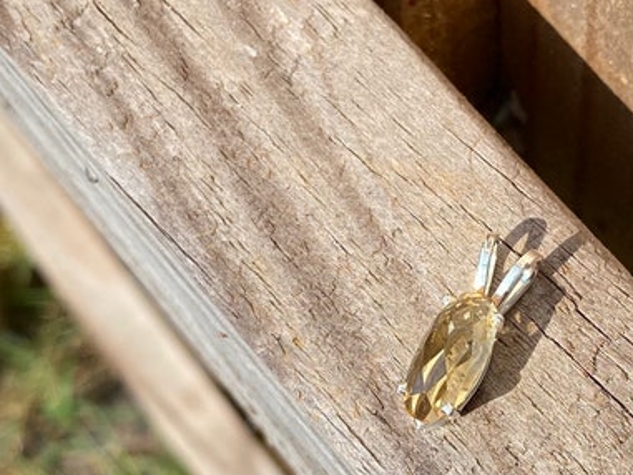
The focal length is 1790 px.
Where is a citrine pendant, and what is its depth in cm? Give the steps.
Position in the image: (462, 341)
Edge pixels: (414, 422), (529, 251)
Apparent span = √((529 − 414)² + (422 − 251)²) = 206 px
True span ≈ 2.1 cm
Distance = focal length × true span / apparent span = 1790 × 2.1 / 206 = 18.2 cm
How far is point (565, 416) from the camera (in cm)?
18.2
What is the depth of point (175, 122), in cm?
19.5
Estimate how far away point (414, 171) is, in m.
0.192
